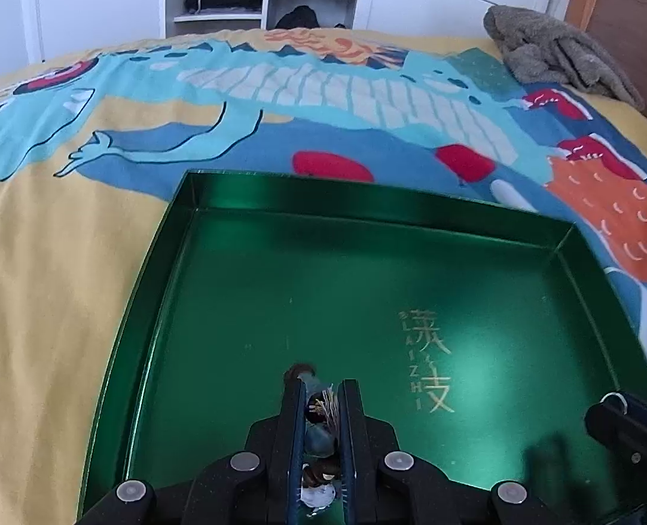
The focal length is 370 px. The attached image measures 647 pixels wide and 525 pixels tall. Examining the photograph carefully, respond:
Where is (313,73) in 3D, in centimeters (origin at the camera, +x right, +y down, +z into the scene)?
(-1.5, -27.5, 48.4)

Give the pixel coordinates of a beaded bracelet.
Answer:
[317,441]

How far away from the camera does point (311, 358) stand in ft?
0.585

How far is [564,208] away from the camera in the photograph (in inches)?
11.04

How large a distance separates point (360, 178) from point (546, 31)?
0.586 m

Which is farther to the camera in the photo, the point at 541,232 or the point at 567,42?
the point at 567,42

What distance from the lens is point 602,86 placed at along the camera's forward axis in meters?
0.491

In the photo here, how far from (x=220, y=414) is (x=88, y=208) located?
18.9 cm

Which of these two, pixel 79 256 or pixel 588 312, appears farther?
pixel 588 312

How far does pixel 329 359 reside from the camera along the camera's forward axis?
17.9cm

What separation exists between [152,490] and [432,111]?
474mm

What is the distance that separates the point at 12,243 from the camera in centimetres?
20.2

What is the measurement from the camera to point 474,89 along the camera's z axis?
57.8cm

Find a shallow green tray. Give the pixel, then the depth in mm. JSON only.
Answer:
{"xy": [145, 292], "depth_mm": 163}

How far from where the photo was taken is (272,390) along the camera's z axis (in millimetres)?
163

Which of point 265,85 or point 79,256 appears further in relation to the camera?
point 265,85

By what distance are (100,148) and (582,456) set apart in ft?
1.461

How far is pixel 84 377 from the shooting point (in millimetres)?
149

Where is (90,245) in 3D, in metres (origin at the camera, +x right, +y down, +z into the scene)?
(-0.154, -0.014, 0.209)
